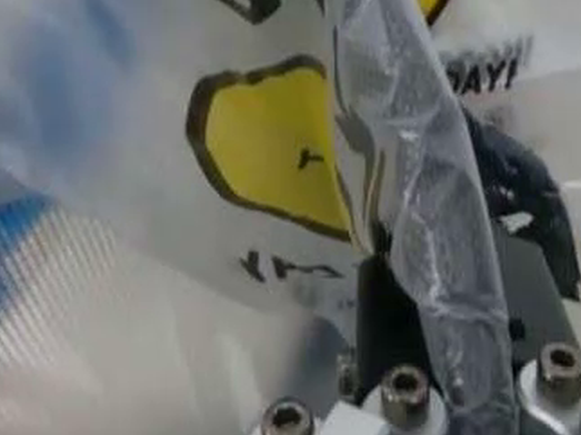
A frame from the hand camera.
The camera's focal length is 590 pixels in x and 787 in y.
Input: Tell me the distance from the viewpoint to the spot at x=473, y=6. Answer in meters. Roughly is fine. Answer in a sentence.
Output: The picture puts the spot at x=473, y=6 at a depth of 0.36 m.
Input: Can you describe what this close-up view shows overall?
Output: A crumpled, see-through plastic sheet or bag with printed yellow shapes and dark lettering fills much of the view. Metal bolts and dark gripper parts sit along the bottom and right. The background on the left is blurry, with white and blue areas.
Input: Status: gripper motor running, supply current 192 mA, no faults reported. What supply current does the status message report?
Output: 192 mA
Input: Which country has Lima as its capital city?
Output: Lima is the capital of Peru.
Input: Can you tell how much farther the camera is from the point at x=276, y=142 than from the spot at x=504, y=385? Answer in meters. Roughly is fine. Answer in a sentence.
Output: The depth of the point at x=276, y=142 exceeds that of the spot at x=504, y=385 by 0.06 m.
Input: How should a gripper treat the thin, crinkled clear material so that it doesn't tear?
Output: Pinch it gently and pull slowly
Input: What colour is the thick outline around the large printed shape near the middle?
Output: Black
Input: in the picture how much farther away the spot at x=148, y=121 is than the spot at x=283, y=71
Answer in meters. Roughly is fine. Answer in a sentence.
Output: The difference in camera distance, the spot at x=148, y=121 minus the spot at x=283, y=71, is 0.03 m.
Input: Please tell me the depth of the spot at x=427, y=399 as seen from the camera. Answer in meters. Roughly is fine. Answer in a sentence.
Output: The distance between the lens and the spot at x=427, y=399 is 0.09 m.
